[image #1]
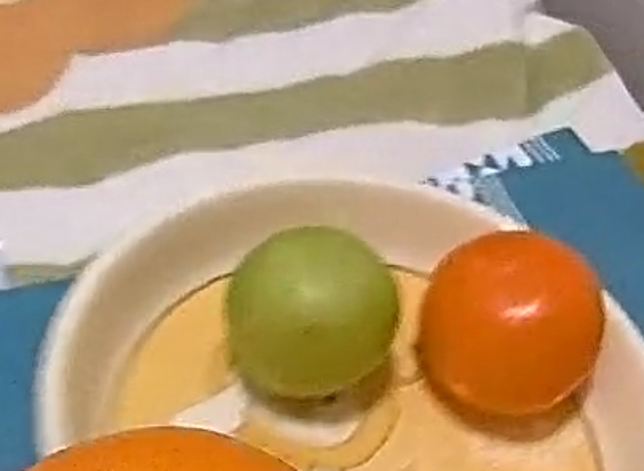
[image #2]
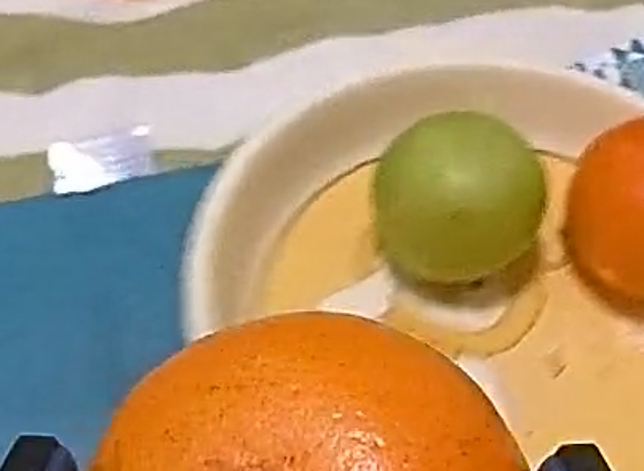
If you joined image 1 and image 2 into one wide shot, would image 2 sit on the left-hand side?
yes
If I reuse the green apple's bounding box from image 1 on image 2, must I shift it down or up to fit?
up
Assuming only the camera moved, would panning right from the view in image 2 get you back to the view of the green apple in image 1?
yes
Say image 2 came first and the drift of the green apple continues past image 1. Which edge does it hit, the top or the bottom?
the bottom
